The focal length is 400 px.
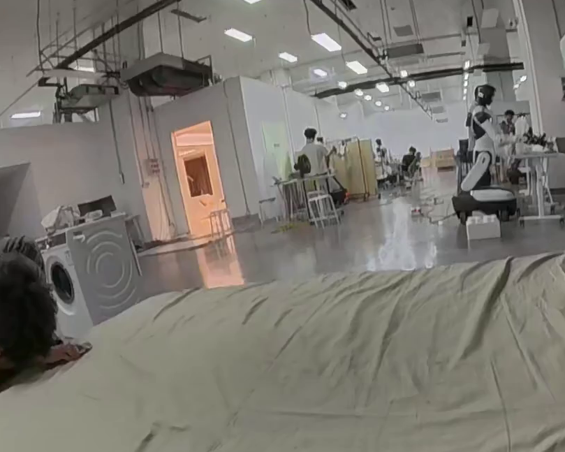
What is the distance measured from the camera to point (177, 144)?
26.706 feet

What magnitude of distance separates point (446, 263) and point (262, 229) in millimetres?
4303

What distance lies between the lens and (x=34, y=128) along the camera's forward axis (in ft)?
21.704

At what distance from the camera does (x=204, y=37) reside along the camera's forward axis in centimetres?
767.3

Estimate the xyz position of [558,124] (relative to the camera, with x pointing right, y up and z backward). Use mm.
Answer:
(3814, 1630, -4655)

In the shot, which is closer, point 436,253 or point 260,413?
point 260,413

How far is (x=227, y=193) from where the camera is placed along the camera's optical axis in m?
7.857

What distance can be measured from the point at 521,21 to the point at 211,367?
6333 mm

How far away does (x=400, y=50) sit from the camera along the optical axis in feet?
23.664

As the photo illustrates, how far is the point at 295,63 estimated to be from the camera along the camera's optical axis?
790.6 cm

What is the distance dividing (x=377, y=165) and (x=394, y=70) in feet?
6.505

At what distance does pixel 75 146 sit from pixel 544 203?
8026 millimetres

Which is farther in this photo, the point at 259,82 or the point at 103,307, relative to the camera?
the point at 259,82

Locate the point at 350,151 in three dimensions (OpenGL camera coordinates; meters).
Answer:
(1.220, 1.411, -7.291)

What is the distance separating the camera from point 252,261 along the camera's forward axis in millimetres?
4581

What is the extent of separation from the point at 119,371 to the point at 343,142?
695.3cm

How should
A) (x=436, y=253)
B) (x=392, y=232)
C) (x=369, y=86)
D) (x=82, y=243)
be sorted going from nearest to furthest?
(x=82, y=243) → (x=436, y=253) → (x=392, y=232) → (x=369, y=86)

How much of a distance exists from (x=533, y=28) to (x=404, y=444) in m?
6.349

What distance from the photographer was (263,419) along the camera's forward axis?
0.562 m

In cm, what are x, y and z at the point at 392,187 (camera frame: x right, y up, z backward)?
(200.4, 74.1, -712.6)

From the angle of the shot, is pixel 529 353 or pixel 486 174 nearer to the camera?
pixel 529 353

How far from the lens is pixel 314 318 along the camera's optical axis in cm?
94.6

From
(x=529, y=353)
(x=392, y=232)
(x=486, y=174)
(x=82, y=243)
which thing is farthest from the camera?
(x=392, y=232)
